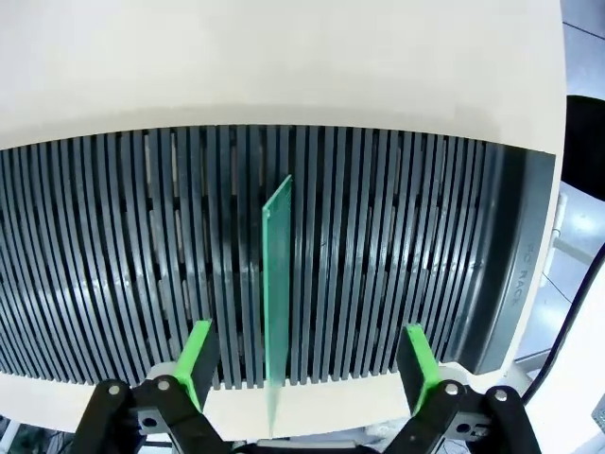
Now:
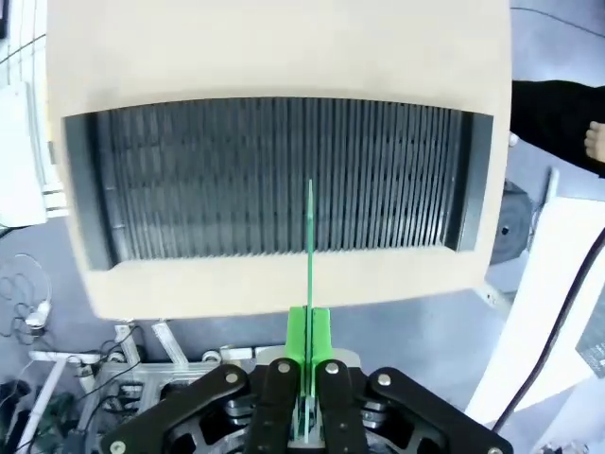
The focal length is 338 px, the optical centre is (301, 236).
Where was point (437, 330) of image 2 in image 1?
hidden
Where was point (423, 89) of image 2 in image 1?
[439, 104]
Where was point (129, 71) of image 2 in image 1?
out of view
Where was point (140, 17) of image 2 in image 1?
out of view
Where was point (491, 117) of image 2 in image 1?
[551, 157]
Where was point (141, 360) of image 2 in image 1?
hidden
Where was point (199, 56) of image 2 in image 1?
[51, 65]
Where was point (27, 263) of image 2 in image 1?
out of view
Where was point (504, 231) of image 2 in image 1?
hidden
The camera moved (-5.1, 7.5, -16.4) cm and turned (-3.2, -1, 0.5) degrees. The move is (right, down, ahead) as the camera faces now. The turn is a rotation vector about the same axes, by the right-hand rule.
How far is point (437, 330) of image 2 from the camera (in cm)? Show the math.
Same point in image 1: hidden, so can't triangulate
Estimated depth ≈ 173.0 cm
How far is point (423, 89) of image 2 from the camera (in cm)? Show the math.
Same point in image 1: (439, 104)
Lens distortion: too large to triangulate
Estimated depth ≈ 36.2 cm
